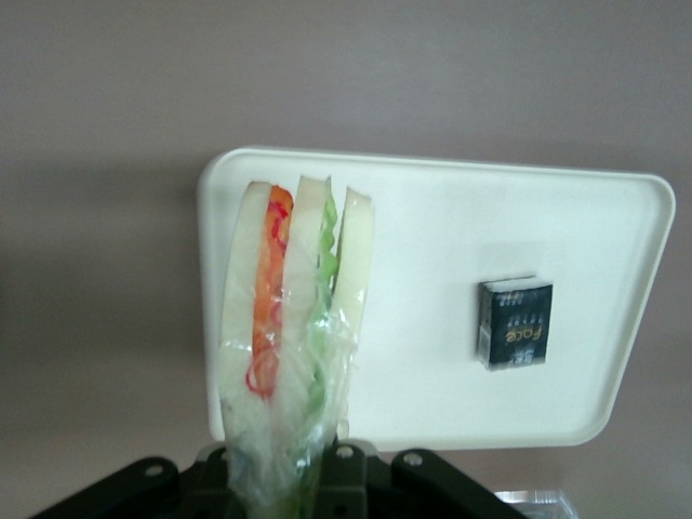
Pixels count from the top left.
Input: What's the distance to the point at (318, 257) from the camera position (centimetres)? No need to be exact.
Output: 14 cm
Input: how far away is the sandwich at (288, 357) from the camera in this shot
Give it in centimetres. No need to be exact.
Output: 13 cm
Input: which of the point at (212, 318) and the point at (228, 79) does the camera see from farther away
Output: the point at (212, 318)
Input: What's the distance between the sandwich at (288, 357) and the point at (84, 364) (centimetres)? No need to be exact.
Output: 30 cm
